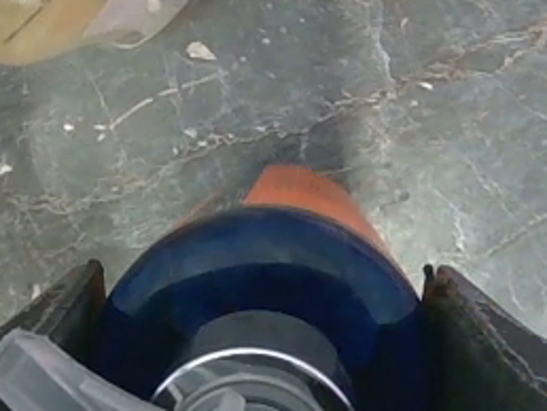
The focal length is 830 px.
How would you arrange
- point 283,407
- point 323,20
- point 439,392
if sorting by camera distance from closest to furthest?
point 283,407, point 439,392, point 323,20

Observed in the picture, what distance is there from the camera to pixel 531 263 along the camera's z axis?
285mm

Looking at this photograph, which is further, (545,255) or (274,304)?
(545,255)

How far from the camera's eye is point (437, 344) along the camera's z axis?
0.130m

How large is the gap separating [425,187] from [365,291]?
162 mm

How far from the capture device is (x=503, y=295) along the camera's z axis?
0.943 ft

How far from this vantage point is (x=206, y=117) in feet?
0.906

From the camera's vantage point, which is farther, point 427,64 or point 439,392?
point 427,64

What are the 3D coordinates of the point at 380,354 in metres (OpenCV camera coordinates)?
(0.016, 0.022, 0.124)

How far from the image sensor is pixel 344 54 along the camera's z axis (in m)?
0.271

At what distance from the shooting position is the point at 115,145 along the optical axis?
0.278m

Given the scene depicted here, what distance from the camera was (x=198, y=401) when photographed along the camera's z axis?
0.106 meters

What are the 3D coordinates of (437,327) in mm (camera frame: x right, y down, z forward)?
(26, 19, 130)

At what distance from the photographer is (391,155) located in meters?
0.278

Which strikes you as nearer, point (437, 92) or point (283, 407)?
point (283, 407)

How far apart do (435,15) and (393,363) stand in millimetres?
171

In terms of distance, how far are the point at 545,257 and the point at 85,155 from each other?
16.1cm

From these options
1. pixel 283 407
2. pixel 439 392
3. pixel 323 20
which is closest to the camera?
pixel 283 407

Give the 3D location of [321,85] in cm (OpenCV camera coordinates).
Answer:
(1.6, -4.0, 27.4)

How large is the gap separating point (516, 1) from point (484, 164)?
0.054 m

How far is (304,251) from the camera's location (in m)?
0.124

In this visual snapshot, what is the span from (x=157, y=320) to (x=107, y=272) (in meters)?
0.167

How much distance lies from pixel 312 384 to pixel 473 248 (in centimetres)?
18.7
